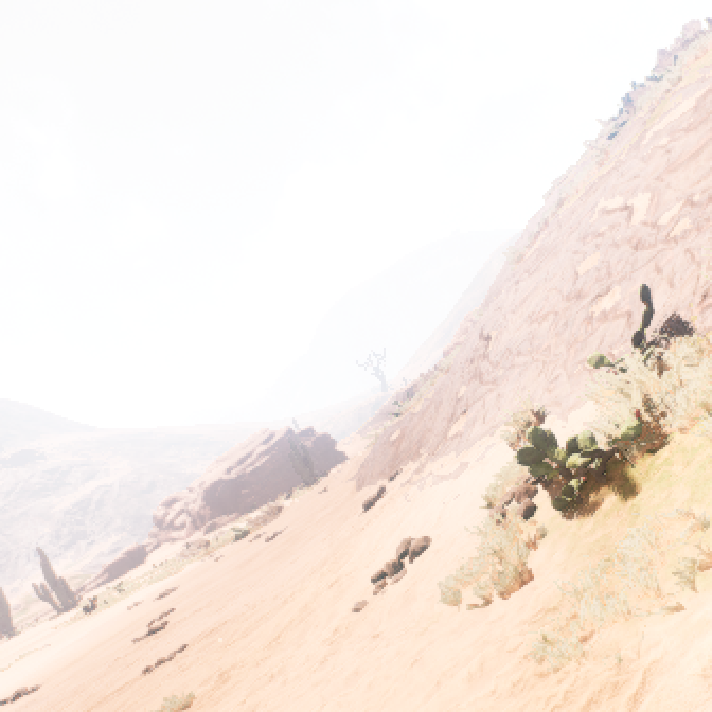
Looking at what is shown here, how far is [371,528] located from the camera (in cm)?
867

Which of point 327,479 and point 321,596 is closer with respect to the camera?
point 321,596

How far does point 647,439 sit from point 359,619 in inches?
111

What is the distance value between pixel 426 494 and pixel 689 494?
4.71 m

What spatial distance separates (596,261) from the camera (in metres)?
7.41

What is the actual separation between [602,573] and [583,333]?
400 cm

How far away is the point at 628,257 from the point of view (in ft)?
21.9

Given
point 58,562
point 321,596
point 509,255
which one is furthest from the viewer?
point 58,562

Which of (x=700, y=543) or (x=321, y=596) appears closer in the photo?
(x=700, y=543)

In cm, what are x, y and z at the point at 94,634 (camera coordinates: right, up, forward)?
(-622, -688, 1735)

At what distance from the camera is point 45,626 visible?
114 ft

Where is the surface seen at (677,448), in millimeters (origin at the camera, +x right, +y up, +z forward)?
(1841, -523, 3596)

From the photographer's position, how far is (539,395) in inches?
270

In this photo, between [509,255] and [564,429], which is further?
[509,255]

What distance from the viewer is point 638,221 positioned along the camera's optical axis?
277 inches

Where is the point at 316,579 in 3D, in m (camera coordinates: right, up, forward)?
(-0.44, -2.77, 8.31)

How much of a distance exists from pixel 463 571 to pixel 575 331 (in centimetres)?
337

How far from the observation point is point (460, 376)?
35.0 feet

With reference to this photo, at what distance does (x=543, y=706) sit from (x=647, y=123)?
909 cm

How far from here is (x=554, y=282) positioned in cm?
839

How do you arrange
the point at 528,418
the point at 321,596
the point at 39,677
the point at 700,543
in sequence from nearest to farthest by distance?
the point at 700,543, the point at 528,418, the point at 321,596, the point at 39,677

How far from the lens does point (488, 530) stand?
15.0 ft

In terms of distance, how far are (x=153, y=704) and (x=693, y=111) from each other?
8713 mm
